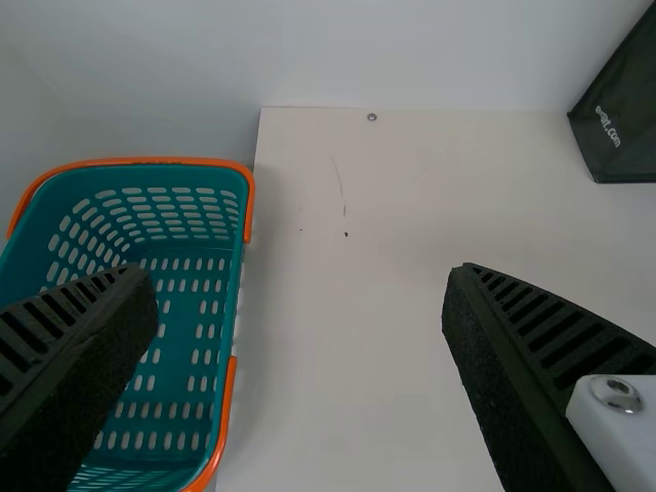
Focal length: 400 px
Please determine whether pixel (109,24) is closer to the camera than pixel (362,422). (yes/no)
no
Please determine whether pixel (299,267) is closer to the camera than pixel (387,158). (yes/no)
yes
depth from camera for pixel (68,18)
about 50.7 cm
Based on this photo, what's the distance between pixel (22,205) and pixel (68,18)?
about 24.9 cm
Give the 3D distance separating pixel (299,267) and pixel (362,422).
about 19.1 cm
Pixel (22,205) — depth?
about 45.8 cm
